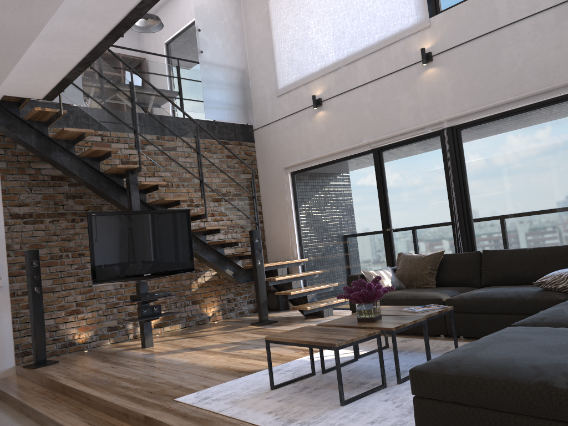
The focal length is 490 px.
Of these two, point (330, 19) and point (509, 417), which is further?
point (330, 19)

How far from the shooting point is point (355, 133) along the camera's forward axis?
251 inches

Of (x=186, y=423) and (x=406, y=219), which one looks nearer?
(x=186, y=423)

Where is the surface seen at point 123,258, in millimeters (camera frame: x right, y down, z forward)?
(-1711, 407, 5240)

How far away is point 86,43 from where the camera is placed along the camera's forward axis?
3.80 m

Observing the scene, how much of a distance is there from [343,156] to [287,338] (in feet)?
12.6

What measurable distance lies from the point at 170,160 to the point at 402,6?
128 inches

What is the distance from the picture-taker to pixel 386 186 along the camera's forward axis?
20.2ft

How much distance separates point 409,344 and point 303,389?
52.1 inches

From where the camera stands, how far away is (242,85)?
779 centimetres

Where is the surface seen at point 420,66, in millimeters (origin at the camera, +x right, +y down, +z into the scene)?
(1565, -1759, 5629)

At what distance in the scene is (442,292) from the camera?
4.46 meters

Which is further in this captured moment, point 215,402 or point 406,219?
point 406,219

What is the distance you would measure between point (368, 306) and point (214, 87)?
5072mm

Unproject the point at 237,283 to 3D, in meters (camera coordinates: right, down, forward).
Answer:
(-0.65, 0.87, 6.82)

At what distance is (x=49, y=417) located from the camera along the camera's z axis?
3.56 metres

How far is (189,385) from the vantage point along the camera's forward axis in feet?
11.8

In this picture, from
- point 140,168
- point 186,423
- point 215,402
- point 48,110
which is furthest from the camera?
point 140,168

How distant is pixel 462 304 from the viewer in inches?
160

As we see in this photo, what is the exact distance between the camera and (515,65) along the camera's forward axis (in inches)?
191

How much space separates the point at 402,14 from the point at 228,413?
489cm

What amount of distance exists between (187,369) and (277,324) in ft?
6.66

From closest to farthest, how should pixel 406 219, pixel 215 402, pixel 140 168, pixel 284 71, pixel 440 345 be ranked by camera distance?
pixel 215 402 → pixel 440 345 → pixel 140 168 → pixel 406 219 → pixel 284 71
